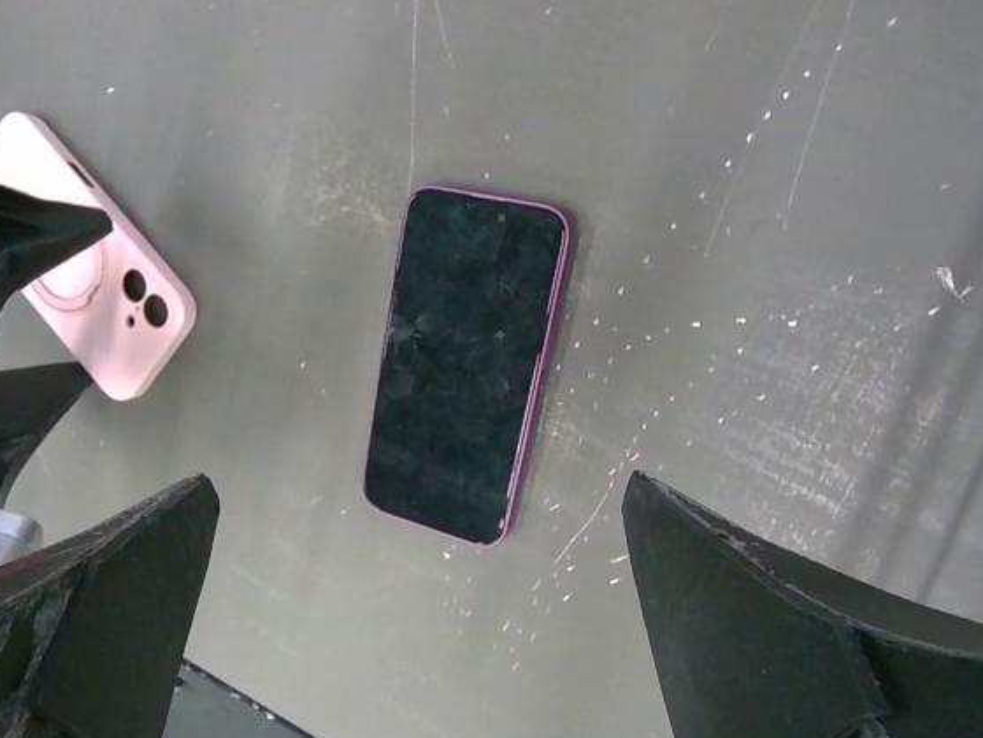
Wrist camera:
side offset the phone located at (481,259) (centimeters): 2.2 right
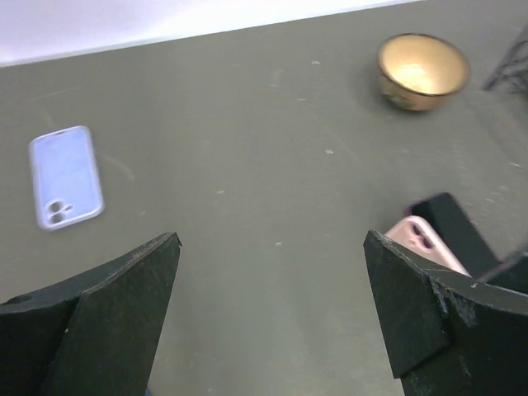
side offset the phone located at (67,186) (centimeters): 27.8 left
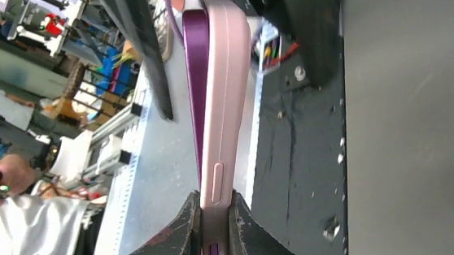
side offset the pink case located at (229,62) (centimeters): 0.5 right
